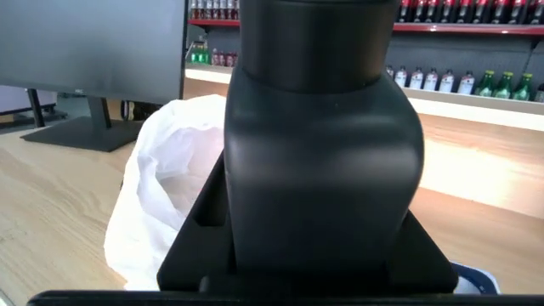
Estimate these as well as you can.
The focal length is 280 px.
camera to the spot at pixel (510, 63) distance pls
Approx. 62.4 inches
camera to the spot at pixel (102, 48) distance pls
Approx. 25.1 inches
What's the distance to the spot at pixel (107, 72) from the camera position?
Approx. 25.9 inches
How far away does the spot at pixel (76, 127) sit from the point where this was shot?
Approx. 29.4 inches
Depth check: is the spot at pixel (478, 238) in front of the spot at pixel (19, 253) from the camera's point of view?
No
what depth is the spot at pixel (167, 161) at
Approx. 16.7 inches
